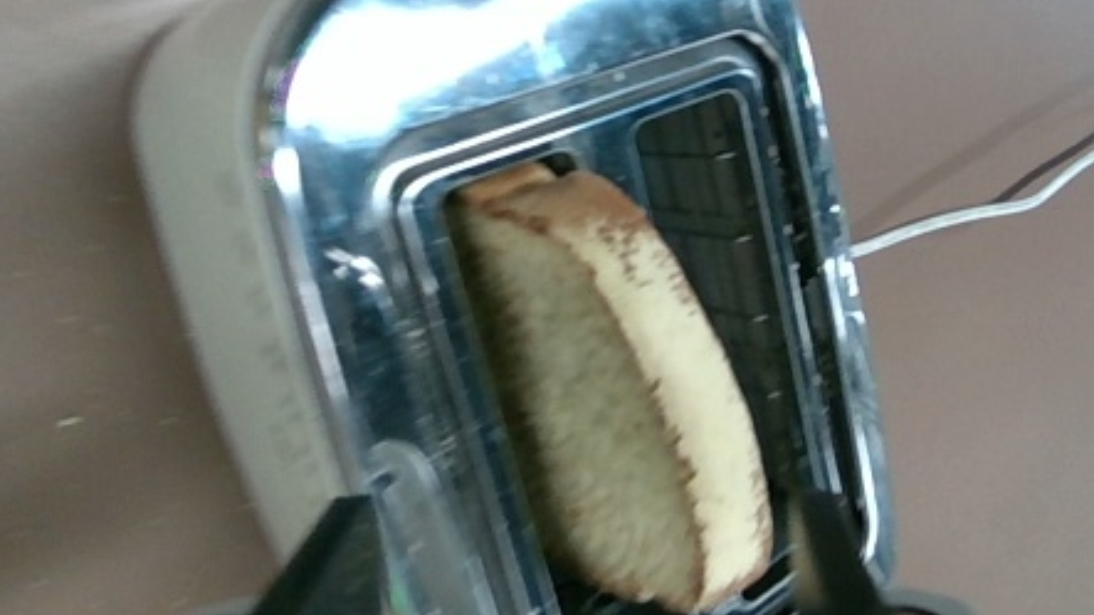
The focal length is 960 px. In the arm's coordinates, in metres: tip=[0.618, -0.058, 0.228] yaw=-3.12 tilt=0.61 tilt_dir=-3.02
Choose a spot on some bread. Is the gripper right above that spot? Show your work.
Bread: pixel (608, 401)
Spot straight below the gripper: (460, 447)
Offset right in the picture: about 0.021 m
Offset up in the picture: about 0.013 m
Picture right, in the arm's axes = (cos(yaw), sin(yaw)) = (cos(-3.12), sin(-3.12)) = (-1.000, -0.022)
Picture up, in the arm's axes = (-sin(yaw), cos(yaw)) = (0.022, -1.000)
Move = offset right * picture right + offset up * picture up = 0.021 * (-1.000, -0.022) + 0.013 * (0.022, -1.000) = (-0.021, -0.013) m
Goal = tip + move = (0.618, -0.058) + (-0.021, -0.013) = (0.597, -0.071) m
Length of the move = sqrt((-0.021)^2 + (-0.013)^2) = 0.025 m
Lined up (within 0.02 m)? 0.025 >= 0.02, so no
